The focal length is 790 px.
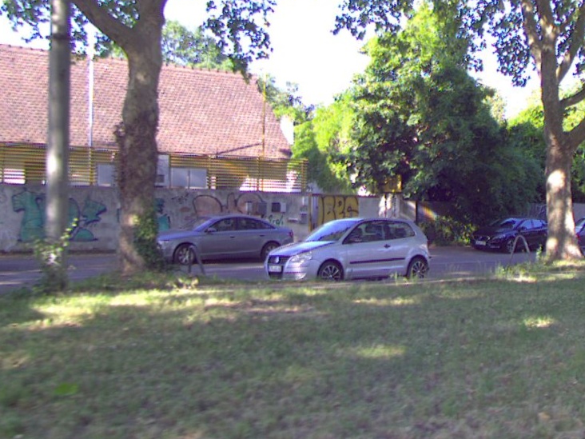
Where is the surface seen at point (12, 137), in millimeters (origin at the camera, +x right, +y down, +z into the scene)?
(-8905, -2544, 26098)

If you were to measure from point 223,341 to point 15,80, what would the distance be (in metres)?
23.3

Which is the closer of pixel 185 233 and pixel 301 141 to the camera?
pixel 185 233

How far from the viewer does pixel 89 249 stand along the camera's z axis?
25.5 metres

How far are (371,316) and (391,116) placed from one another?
22.9 metres

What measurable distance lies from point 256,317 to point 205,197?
19381 mm

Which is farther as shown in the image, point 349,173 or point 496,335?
point 349,173

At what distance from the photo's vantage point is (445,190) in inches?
1418

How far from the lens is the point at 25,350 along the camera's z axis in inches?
268

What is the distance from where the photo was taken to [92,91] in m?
29.3

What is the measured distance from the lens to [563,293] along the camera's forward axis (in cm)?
1101

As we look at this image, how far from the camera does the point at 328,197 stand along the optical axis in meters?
30.8

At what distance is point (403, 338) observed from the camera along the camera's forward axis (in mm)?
7592

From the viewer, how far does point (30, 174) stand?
24.5m

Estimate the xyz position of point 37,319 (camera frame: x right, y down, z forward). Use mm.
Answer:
(-2600, 991, 8380)

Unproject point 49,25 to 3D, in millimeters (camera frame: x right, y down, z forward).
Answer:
(-2843, -2194, 9546)

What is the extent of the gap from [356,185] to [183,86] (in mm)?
7922

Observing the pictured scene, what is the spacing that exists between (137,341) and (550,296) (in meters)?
6.30

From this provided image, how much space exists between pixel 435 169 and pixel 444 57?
15.7 ft

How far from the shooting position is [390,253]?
1671cm

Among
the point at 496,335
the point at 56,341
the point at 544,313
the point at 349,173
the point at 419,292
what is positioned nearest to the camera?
the point at 56,341

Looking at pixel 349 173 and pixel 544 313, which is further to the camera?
pixel 349 173

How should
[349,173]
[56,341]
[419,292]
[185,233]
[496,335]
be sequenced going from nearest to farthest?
[56,341] < [496,335] < [419,292] < [185,233] < [349,173]
